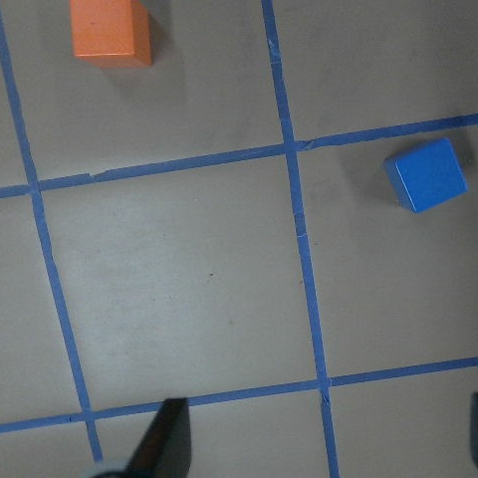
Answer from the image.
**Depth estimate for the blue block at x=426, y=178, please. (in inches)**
15.4 in

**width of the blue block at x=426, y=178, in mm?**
57 mm

